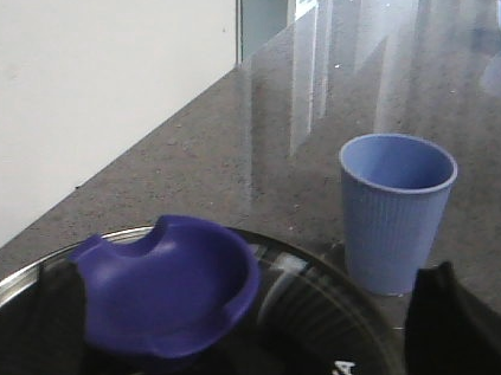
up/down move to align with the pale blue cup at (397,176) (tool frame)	11.4 centimetres down
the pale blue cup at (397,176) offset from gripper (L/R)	12.0 centimetres to the right
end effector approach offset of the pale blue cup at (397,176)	31.8 centimetres
